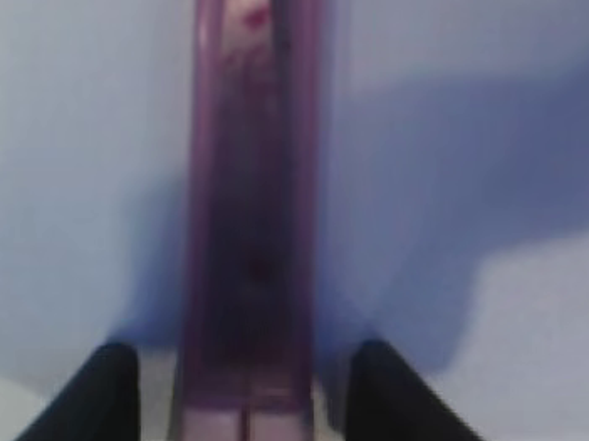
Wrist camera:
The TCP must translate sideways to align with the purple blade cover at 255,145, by 0.1 cm to the right.
